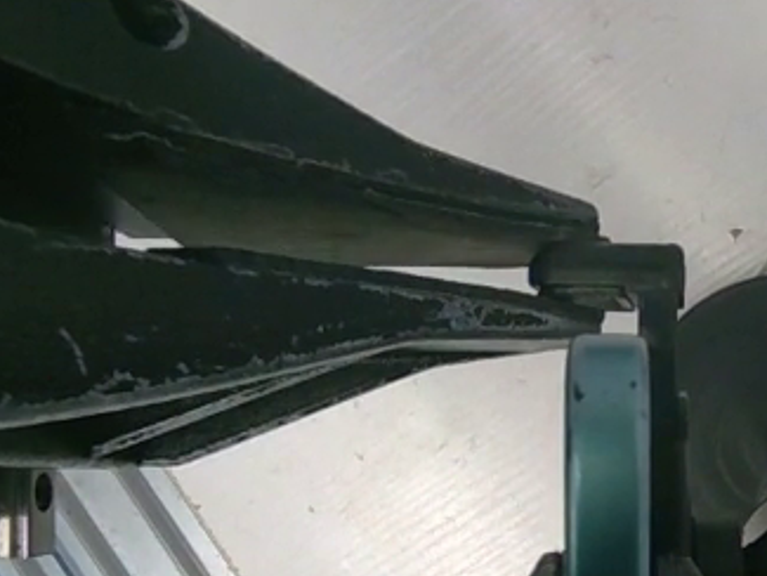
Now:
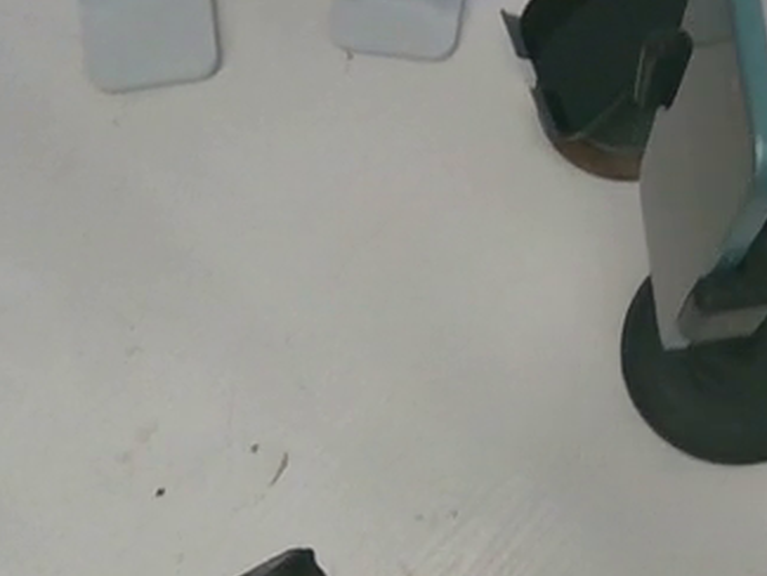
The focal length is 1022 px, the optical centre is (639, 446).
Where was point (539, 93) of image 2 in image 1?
out of view
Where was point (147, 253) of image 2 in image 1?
out of view
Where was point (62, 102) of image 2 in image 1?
out of view
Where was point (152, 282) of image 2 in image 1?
out of view
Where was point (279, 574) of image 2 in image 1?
on the gripper
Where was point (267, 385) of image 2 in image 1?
out of view
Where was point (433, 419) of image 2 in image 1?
out of view
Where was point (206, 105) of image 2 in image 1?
out of view
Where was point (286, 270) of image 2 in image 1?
out of view
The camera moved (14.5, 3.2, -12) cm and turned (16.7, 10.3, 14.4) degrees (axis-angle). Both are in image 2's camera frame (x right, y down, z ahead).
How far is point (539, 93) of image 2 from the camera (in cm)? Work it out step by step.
Same point in image 1: out of view, so can't triangulate
Depth: about 46.9 cm
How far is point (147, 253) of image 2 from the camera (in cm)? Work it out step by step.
Same point in image 1: out of view, so can't triangulate
Depth: about 50.0 cm
